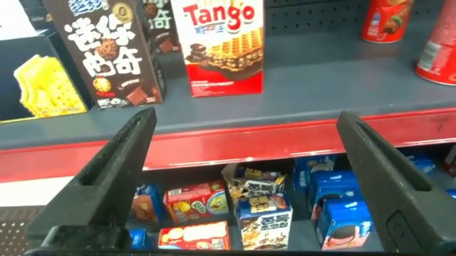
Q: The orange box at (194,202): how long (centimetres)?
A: From one end to the other, the orange box at (194,202) is roughly 15.2 cm.
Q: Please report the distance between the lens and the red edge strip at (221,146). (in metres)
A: The estimated depth of the red edge strip at (221,146) from the camera is 0.277 m.
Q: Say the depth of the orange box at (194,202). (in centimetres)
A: From the lens, the orange box at (194,202) is about 58.7 cm away.
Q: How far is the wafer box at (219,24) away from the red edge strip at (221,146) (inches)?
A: The segment joining the wafer box at (219,24) and the red edge strip at (221,146) has a length of 5.4 in.
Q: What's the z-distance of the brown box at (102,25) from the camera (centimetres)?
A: Measured from the camera, the brown box at (102,25) is 25.0 cm away.
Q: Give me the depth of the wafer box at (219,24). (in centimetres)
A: Relative to the camera, the wafer box at (219,24) sits at a depth of 25.9 cm.
